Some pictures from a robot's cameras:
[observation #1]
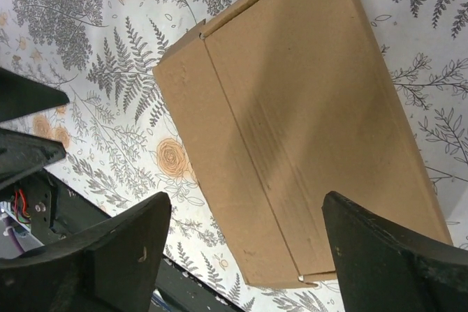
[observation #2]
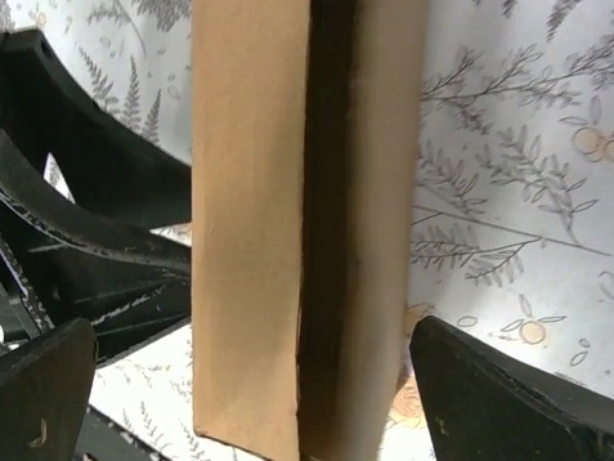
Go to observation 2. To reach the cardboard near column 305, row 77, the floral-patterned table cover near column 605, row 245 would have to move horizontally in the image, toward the left.
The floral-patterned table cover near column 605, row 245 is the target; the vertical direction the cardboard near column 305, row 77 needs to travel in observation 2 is down.
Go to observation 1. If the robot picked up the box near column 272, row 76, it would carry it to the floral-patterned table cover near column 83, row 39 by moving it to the left in the frame.
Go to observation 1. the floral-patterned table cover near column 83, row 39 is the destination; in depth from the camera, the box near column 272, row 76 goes farther
